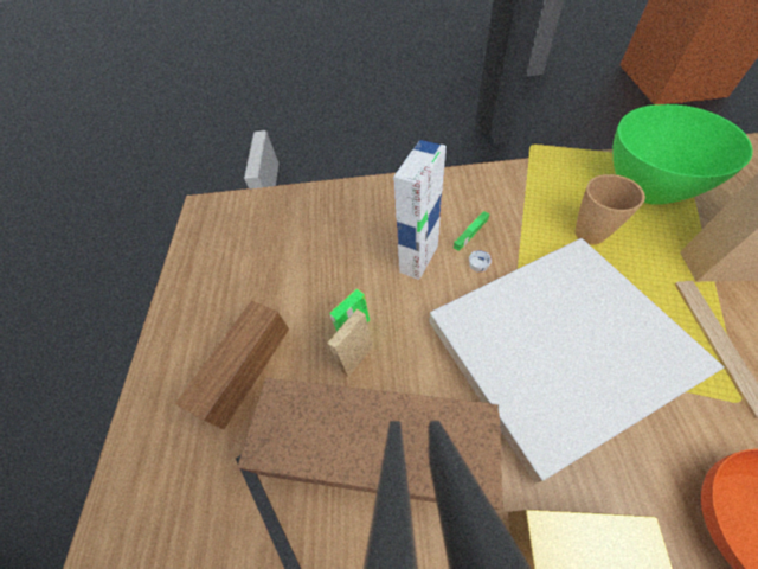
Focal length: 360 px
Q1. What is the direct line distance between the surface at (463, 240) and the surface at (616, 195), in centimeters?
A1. 22.4

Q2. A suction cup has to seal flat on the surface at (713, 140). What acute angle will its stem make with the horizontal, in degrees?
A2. 17

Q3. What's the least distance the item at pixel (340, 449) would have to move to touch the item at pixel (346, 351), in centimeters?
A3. 3.5

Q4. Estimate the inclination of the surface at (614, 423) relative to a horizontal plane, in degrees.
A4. 0

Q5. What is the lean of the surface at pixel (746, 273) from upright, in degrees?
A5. 0

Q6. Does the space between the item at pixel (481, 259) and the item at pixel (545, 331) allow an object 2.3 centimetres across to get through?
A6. yep

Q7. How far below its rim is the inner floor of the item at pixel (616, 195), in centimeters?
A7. 7.8

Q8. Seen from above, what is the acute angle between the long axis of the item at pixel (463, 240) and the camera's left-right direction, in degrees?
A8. 49

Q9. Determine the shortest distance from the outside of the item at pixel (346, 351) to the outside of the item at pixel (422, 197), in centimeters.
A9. 12.3

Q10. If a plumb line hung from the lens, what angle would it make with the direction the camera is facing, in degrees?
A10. 34

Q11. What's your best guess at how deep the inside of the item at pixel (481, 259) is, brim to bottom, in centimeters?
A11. 1.1

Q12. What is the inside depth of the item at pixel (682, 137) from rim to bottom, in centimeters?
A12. 8.9

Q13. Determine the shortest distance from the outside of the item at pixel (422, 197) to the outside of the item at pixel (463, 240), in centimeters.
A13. 2.4

